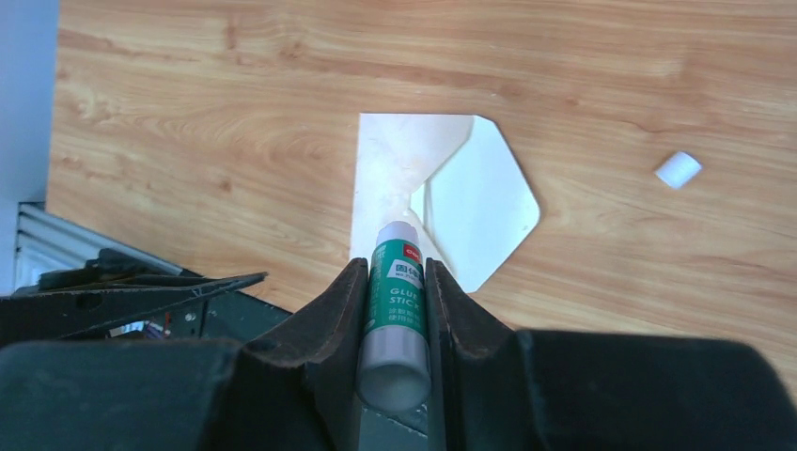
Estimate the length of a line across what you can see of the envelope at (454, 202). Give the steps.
Actual span ≈ 17.3 cm
Edge pixels: (354, 195), (538, 209)
Apparent span = √((538 − 354)² + (209 − 195)²) = 185 px
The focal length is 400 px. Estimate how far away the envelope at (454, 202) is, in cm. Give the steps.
Depth = focal length × actual span / apparent span = 400 × 17.3 / 185 = 37.4 cm
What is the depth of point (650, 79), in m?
0.301
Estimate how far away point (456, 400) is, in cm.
6.5
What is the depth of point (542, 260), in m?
0.340
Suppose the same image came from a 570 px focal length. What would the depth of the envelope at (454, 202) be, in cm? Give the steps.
Depth = focal length × actual span / apparent span = 570 × 17.3 / 185 = 53.3 cm
